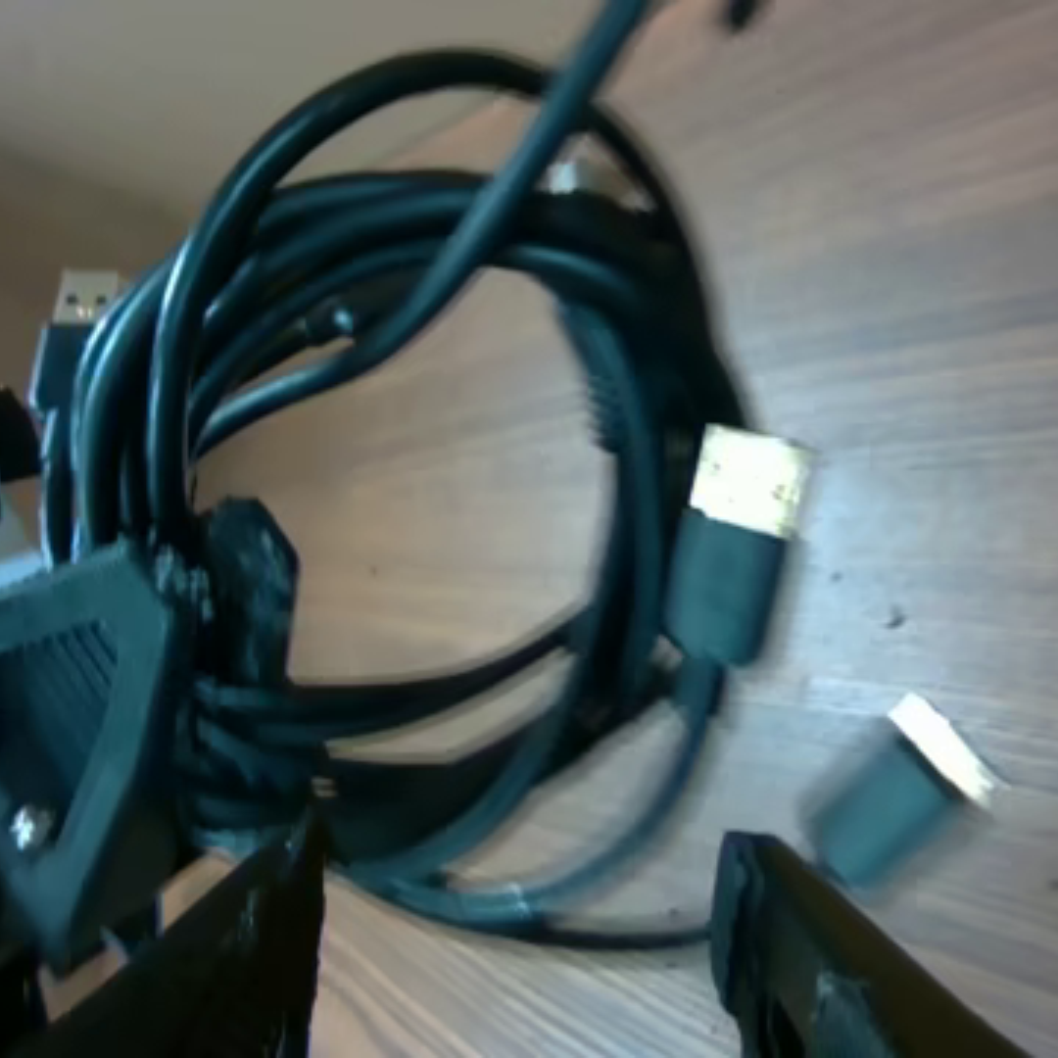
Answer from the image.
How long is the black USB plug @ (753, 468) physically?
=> 3.4 centimetres
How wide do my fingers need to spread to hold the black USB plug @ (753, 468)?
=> 1.5 centimetres
